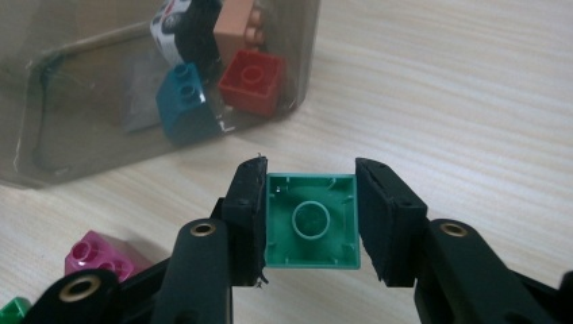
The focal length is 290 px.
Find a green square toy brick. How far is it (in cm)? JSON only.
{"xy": [311, 199], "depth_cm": 10.1}
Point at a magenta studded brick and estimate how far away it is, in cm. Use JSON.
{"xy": [100, 253], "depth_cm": 13.3}
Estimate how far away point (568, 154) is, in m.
0.171
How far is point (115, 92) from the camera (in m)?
0.210
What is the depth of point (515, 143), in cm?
17.6
